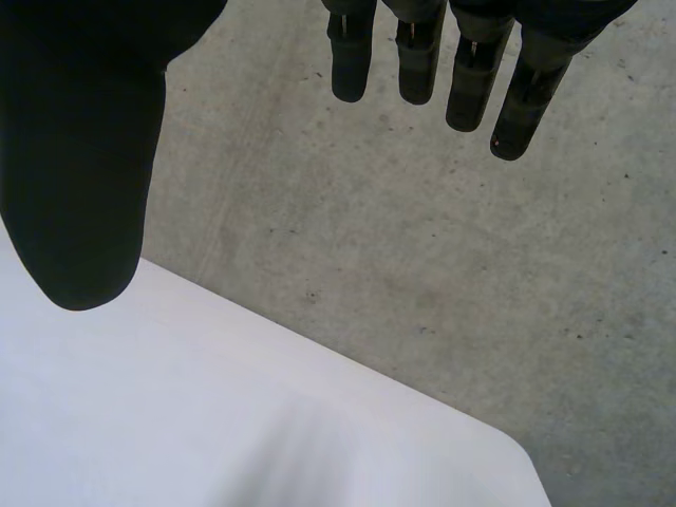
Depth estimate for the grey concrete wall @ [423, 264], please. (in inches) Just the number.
27.6
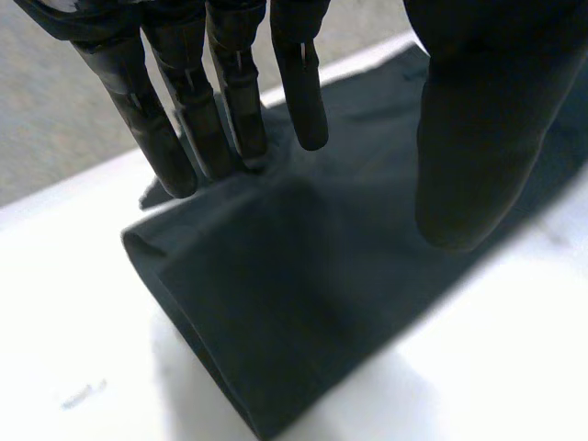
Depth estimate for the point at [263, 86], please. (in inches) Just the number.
30.8
